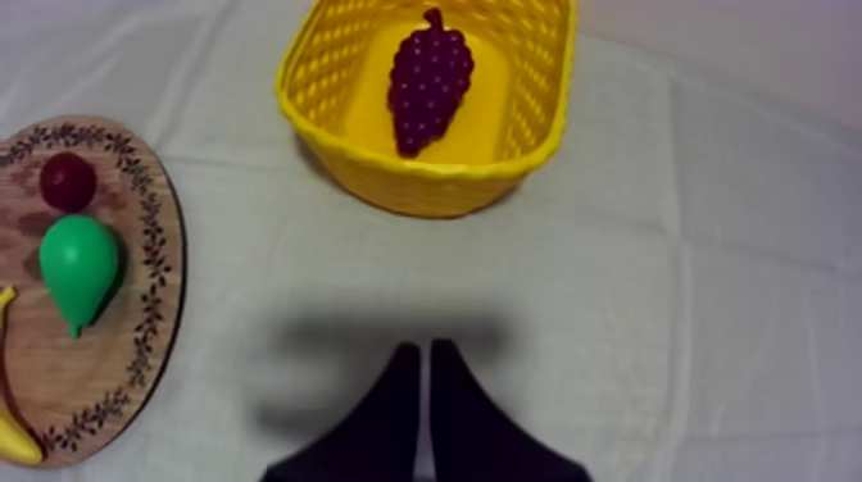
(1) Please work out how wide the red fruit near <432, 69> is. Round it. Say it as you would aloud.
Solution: Six centimetres
